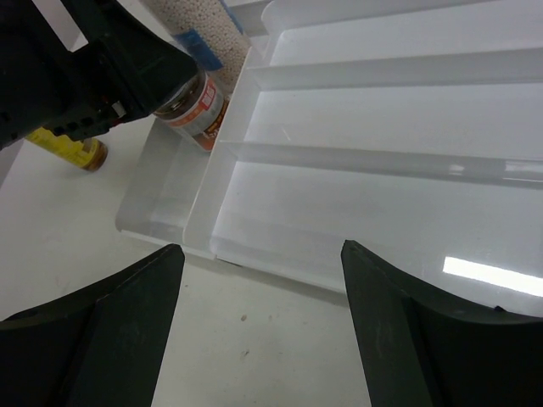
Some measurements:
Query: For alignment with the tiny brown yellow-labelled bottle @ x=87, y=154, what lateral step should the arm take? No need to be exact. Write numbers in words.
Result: twenty-three centimetres to the left
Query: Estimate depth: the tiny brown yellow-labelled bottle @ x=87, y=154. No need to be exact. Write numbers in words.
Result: forty-two centimetres
